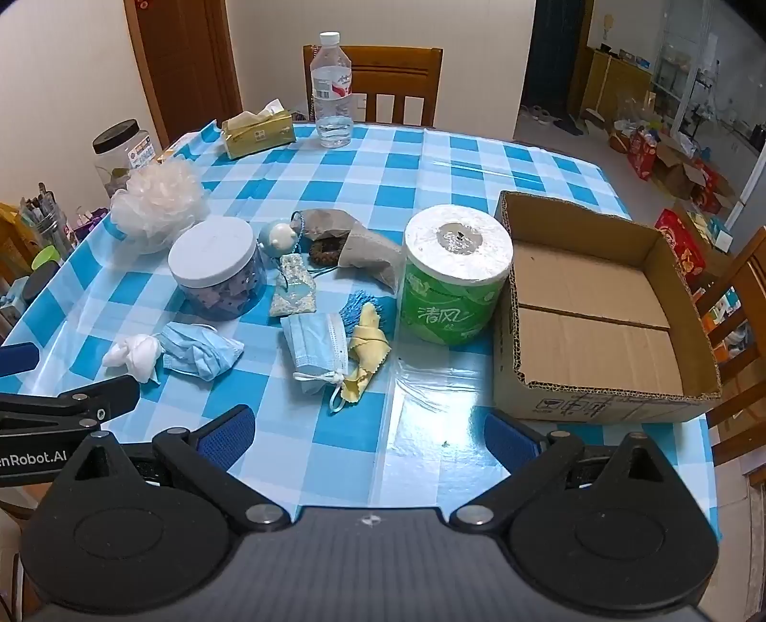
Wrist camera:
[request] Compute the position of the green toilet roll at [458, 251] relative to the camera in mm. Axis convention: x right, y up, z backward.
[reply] (71, 63, -282)
